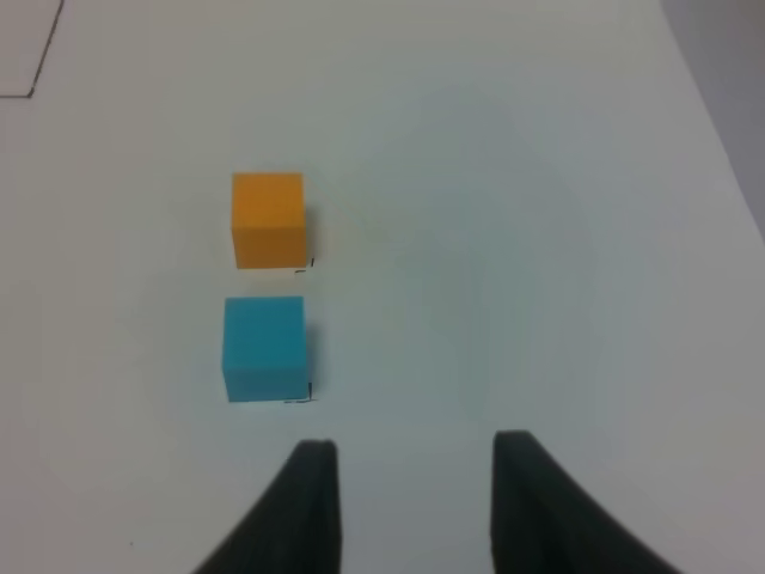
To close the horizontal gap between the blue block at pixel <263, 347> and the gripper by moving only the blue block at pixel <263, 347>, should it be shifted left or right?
right

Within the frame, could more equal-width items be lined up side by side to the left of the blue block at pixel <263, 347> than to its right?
no

